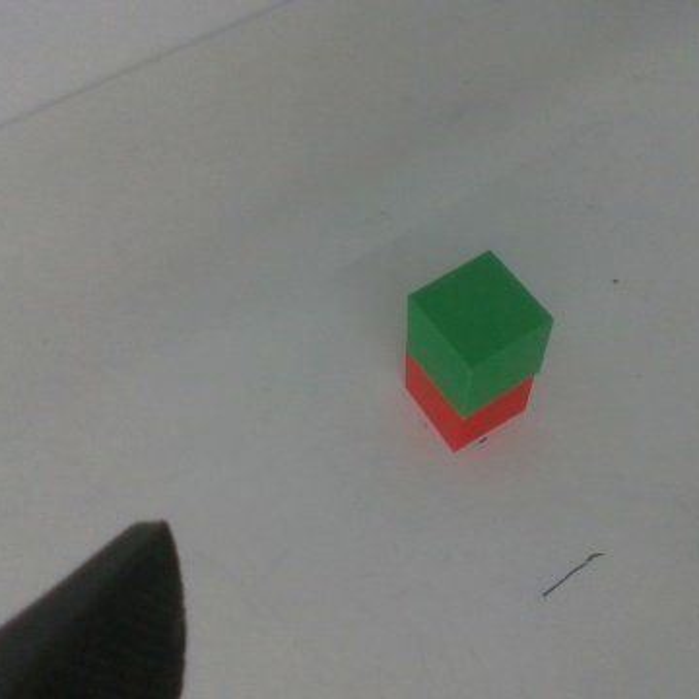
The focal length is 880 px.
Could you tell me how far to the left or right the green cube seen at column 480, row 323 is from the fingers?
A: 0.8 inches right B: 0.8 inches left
A

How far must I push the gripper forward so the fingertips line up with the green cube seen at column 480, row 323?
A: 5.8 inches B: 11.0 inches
B

